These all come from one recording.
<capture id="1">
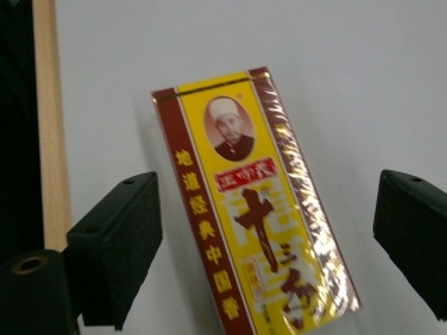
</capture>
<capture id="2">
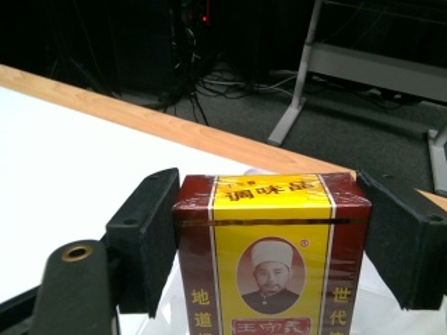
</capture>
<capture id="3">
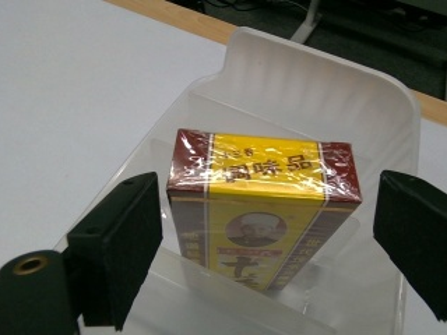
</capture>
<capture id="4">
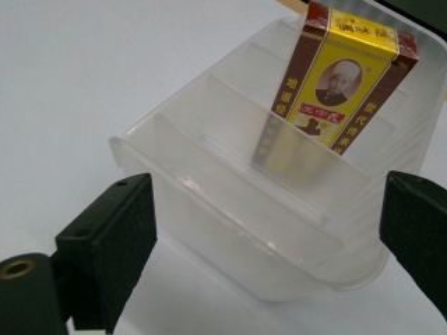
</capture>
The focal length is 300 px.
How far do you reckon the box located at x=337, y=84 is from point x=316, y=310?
about 14.5 centimetres
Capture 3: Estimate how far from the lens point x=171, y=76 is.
about 30.5 centimetres
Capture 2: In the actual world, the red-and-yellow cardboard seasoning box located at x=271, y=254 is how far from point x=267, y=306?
about 2.1 centimetres
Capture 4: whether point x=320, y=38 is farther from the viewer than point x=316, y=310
no
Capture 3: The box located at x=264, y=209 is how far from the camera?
about 9.8 centimetres
